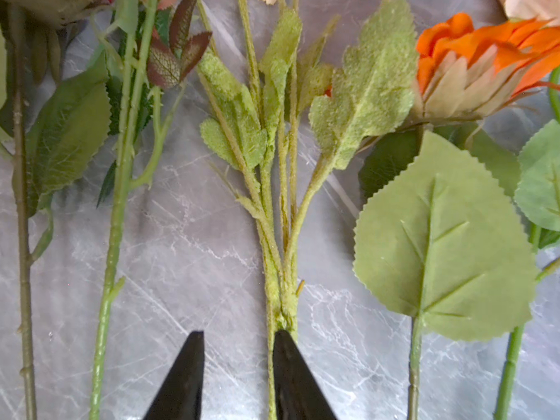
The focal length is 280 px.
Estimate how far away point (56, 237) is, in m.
0.16
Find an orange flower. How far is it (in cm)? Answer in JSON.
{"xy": [480, 68], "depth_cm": 10.8}
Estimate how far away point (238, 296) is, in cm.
16.2
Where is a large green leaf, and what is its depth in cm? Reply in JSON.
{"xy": [444, 256], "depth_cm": 12.6}
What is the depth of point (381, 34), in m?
0.11
